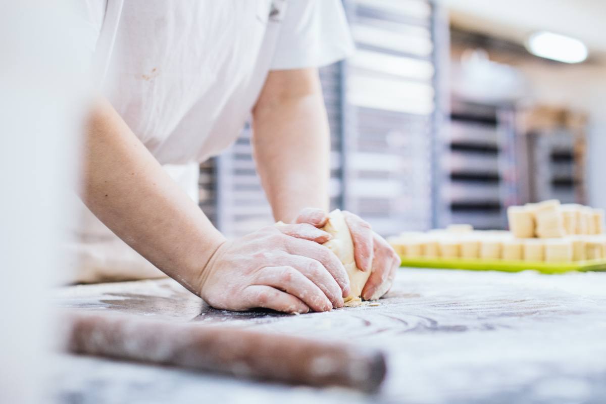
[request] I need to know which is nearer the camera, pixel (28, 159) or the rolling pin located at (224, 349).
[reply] Pixel (28, 159).
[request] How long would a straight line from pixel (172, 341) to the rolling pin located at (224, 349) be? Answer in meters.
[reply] 0.046 m.
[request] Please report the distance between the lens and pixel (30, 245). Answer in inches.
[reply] 20.1 in.
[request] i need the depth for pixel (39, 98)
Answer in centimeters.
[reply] 51.5 cm.
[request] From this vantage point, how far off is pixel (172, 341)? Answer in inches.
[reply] 25.4 in.
